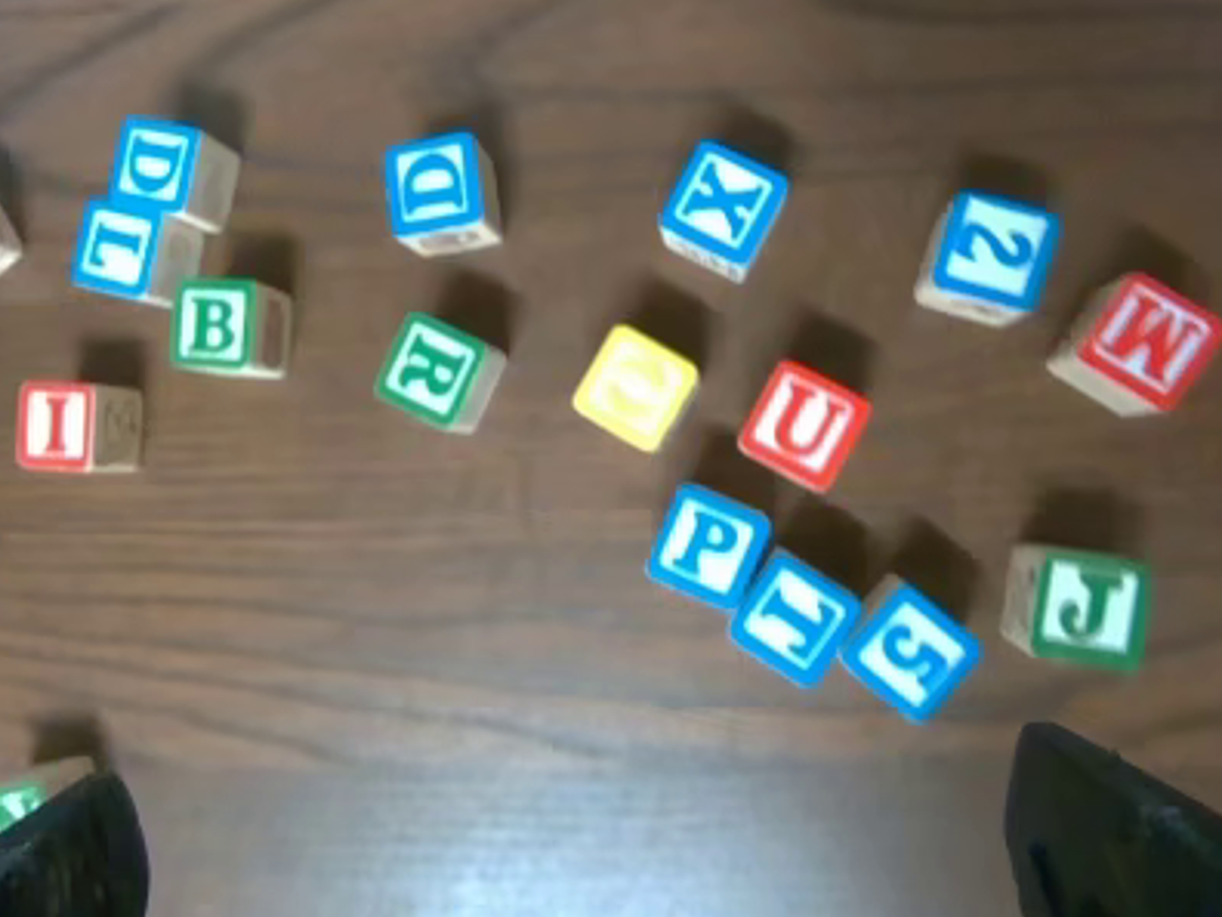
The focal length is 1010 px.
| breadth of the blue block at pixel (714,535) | 0.03 m |
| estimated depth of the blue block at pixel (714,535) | 0.31 m |
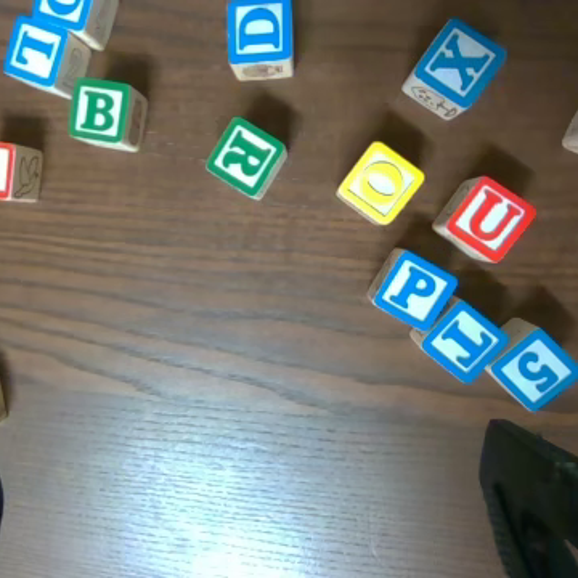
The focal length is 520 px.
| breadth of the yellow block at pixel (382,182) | 0.03 m |
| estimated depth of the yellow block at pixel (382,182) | 0.25 m |
